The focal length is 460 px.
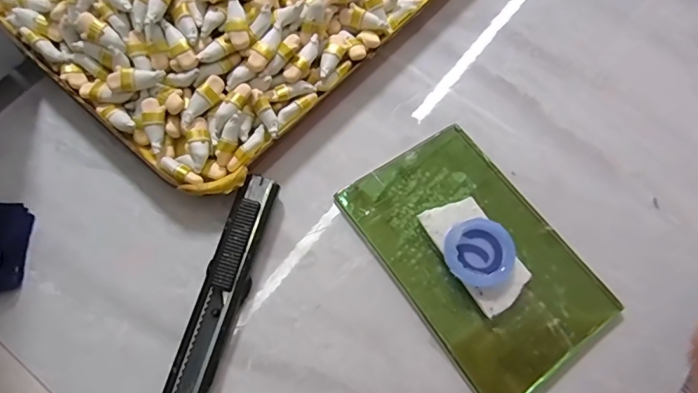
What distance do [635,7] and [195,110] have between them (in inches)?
8.71

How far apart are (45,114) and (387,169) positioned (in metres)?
0.148

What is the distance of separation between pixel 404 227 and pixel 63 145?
0.147 m

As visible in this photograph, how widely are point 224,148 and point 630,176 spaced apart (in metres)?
0.177

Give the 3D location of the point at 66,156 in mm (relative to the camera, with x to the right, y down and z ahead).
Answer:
(-118, -17, 188)

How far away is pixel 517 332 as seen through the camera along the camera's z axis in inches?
7.09

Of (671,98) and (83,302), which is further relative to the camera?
(671,98)

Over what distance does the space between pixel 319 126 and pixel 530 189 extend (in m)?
0.095

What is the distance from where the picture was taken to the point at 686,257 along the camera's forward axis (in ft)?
0.660

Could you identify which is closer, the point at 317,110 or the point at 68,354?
the point at 68,354

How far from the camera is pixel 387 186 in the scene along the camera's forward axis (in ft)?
0.640

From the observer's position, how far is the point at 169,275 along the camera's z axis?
6.99 inches

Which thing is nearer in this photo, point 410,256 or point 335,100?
point 410,256

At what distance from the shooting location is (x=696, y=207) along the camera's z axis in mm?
209

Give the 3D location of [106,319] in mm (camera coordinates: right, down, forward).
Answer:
(-93, 47, 170)

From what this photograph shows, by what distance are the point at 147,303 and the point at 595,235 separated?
0.607 feet

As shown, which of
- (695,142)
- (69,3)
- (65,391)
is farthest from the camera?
(695,142)

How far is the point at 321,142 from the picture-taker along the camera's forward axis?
0.659 feet

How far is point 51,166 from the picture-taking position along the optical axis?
186mm

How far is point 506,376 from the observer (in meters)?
0.175

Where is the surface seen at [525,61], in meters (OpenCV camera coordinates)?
(0.083, -0.064, 0.225)

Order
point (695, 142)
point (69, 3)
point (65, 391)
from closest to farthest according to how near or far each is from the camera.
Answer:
point (65, 391) → point (69, 3) → point (695, 142)

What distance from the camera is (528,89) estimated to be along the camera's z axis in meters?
0.221
